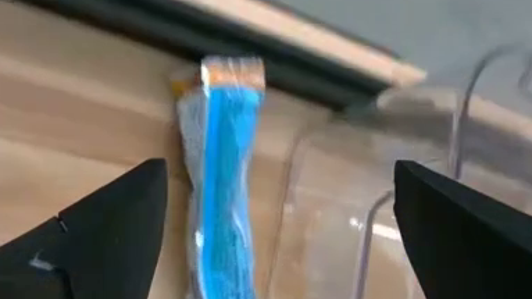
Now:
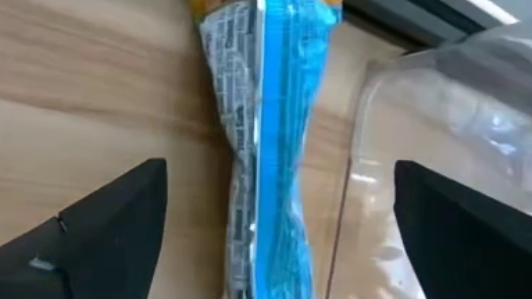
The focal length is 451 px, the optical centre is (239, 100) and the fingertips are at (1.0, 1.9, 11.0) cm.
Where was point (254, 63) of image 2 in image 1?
[200, 128]
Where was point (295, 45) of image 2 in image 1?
[224, 116]
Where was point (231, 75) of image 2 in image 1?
[191, 137]
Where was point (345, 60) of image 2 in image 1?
[283, 122]
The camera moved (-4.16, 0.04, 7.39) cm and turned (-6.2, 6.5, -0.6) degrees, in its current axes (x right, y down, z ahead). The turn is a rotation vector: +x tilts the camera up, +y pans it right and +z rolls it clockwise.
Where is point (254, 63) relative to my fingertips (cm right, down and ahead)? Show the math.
In image 1: (200, 128)
Lens distortion: small
Corrected for the turn = (200, 128) rotated by (6.2, -6.5, 0.6) degrees = (148, 78)
Shift in x = 148 - 254 = -106 px
Pixels from centre = 148 - 239 = -91 px
Depth = (focal length × move right - pixels from centre × move ahead) / shift = (451 × (-4.16) - (-91) × 7.39) / (-106) = (-1876.16 - (-672.49)) / (-106) = -1203.67 / (-106) = 11.4 cm
Right of the camera = (x - centre x) × depth / focal length = (254 - 239) × 11.4 / 451 = 0.4 cm
Down from the camera = (y - centre y) × depth / focal length = (63 - 100) × 11.4 / 451 = -0.9 cm
From the fingertips = (right, down, depth) - fingertips = (0.4, -0.9, 11.4) - (1.0, 1.9, 11.0) = (-0.6, -2.8, 0.4) cm
Is that point where the fingertips would close? no
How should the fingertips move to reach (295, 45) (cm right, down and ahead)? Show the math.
In image 1: (224, 116)
Lens distortion: small
Corrected for the turn = (224, 116) rotated by (6.2, -6.5, 0.6) degrees = (172, 67)
Shift in x = 172 - 295 = -123 px
Pixels from centre = 172 - 239 = -67 px
Depth = (focal length × move right - pixels from centre × move ahead) / shift = (451 × (-4.16) - (-67) × 7.39) / (-123) = (-1876.16 - (-495.13)) / (-123) = -1381.03 / (-123) = 11.2 cm
Right of the camera = (x - centre x) × depth / focal length = (295 - 239) × 11.2 / 451 = 1.4 cm
Down from the camera = (y - centre y) × depth / focal length = (45 - 100) × 11.2 / 451 = -1.4 cm
From the fingertips = (right, down, depth) - fingertips = (1.4, -1.4, 11.2) - (1.0, 1.9, 11.0) = (0.4, -3.3, 0.2) cm
Is that point where the fingertips would close? no
